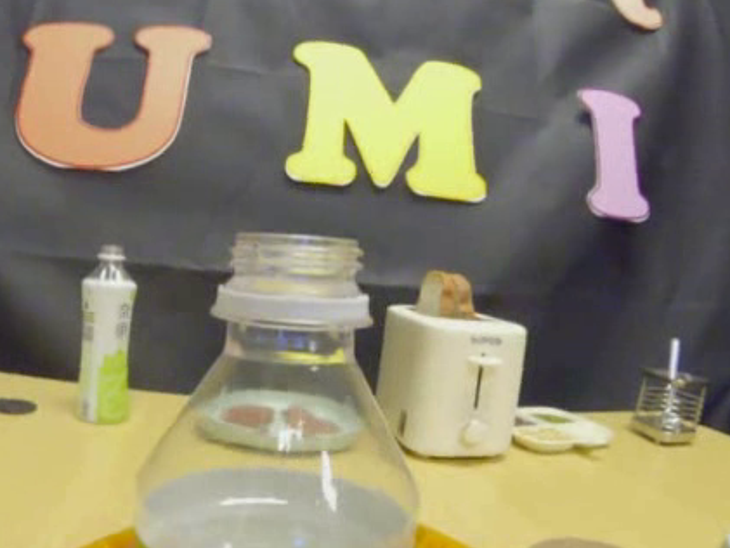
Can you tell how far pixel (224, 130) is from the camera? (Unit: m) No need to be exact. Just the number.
0.81
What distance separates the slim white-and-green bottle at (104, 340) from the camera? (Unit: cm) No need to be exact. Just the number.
53
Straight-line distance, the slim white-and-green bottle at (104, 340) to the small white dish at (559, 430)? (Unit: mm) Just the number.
565
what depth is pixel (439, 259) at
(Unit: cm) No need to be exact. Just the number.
90
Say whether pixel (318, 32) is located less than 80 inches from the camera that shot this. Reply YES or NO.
YES
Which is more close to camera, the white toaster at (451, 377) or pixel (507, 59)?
white toaster at (451, 377)
